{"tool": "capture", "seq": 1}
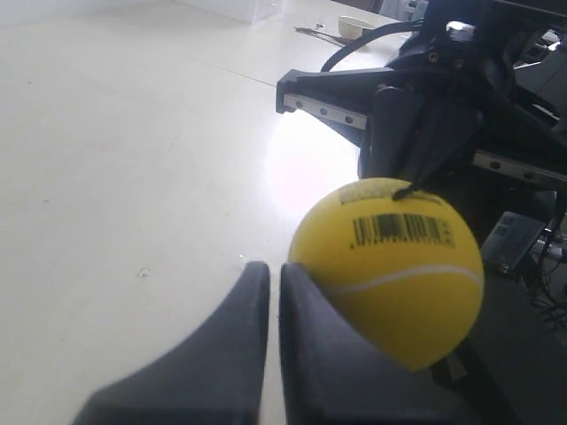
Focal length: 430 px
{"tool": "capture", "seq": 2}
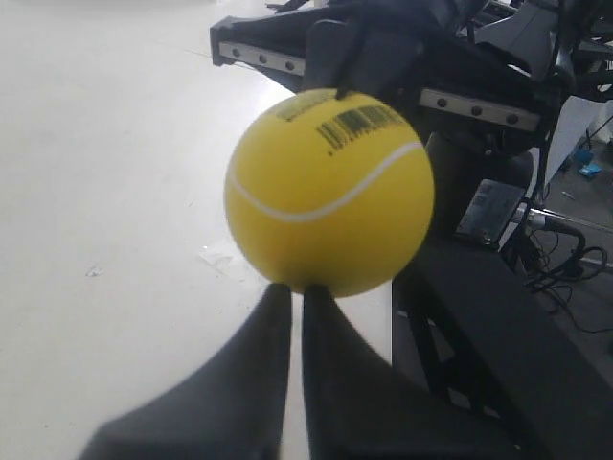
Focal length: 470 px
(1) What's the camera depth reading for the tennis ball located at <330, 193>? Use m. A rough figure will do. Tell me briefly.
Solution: Its depth is about 0.12 m.
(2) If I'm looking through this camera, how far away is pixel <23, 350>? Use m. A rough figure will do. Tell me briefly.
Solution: That's 0.28 m.
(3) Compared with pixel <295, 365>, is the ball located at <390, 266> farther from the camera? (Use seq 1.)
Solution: Yep
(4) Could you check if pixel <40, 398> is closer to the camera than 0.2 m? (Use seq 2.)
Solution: Nope
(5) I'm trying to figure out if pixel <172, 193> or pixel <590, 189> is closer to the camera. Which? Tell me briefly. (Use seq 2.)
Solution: Pixel <172, 193>, it seems.
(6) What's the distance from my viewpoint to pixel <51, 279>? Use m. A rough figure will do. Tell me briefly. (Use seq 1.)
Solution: Looks like 0.33 m.
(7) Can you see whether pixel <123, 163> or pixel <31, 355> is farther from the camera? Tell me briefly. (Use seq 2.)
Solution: Pixel <123, 163>, it's more distant.
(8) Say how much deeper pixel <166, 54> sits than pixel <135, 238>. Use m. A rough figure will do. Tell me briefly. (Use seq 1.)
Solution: That's about 0.41 m.
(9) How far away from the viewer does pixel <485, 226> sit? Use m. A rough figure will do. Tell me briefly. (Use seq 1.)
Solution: It's about 0.41 m away.
